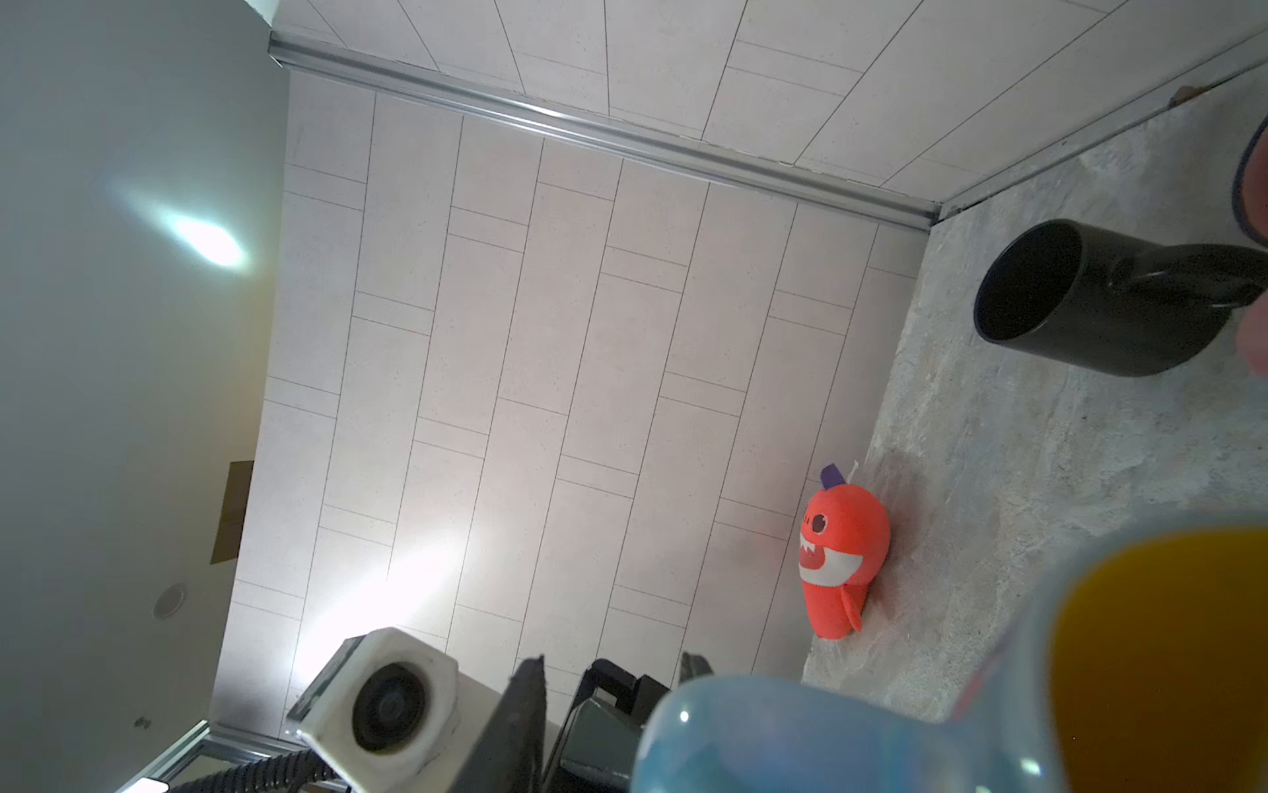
> Mirror the photo across its vertical centre line. From the red plush toy, which way is the black mug now, right or left?
Left.
> With the camera turning leftward, would whatever is at the centre of the current view leave the shot earlier or later than the black mug?
Later.
> In the picture, is moving to the red plush toy from the centre a move away from or towards the left edge?
Away from.
> Is it true that the red plush toy is closer to the camera than the black mug?
No.
